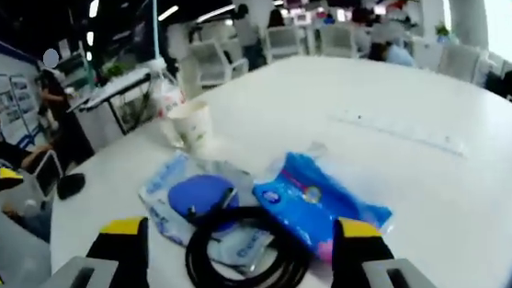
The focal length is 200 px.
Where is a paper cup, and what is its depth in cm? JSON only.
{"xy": [190, 120], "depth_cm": 30.5}
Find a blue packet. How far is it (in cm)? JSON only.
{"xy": [305, 198], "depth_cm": 18.3}
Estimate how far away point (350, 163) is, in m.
0.24
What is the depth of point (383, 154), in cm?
23.5
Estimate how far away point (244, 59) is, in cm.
213.2
